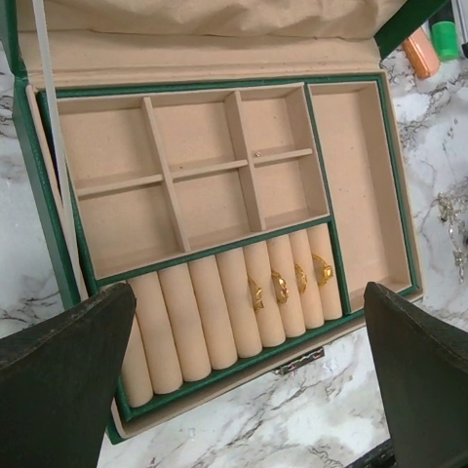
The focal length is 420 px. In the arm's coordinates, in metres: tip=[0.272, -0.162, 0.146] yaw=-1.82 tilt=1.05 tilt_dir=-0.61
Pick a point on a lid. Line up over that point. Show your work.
Lid: at (122, 41)
Spot straight below the gripper: (173, 285)
Error right in the image ≈ -0.031 m
Error up in the image ≈ 0.116 m
Image right, in the arm's axes = (cos(yaw), sin(yaw)) = (cos(-1.82), sin(-1.82)) = (-0.247, -0.969)
Image up, in the arm's axes = (-sin(yaw), cos(yaw)) = (0.969, -0.247)
Move = error right · image right + error up · image up = -0.031 · (-0.247, -0.969) + 0.116 · (0.969, -0.247) = (0.120, 0.001) m
New position = tip + move = (0.272, -0.162) + (0.120, 0.001) = (0.392, -0.161) m
Length of the move = √(0.120² + 0.001²) = 0.120 m
Lined up already (within 0.02 m)? 0.120 ≥ 0.02, so no
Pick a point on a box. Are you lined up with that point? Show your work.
Box: at (239, 210)
Spot straight below the gripper: (173, 285)
Error right in the image ≈ 0.043 m
Error up in the image ≈ 0.043 m
Image right, in the arm's axes = (cos(yaw), sin(yaw)) = (cos(-1.82), sin(-1.82)) = (-0.247, -0.969)
Image up, in the arm's axes = (-sin(yaw), cos(yaw)) = (0.969, -0.247)
Move = error right · image right + error up · image up = 0.043 · (-0.247, -0.969) + 0.043 · (0.969, -0.247) = (0.031, -0.052) m
New position = tip + move = (0.272, -0.162) + (0.031, -0.052) = (0.303, -0.214) m
Length of the move = √(0.031² + (-0.052)²) = 0.061 m
Lined up (within 0.02 m)? 0.061 ≥ 0.02, so no
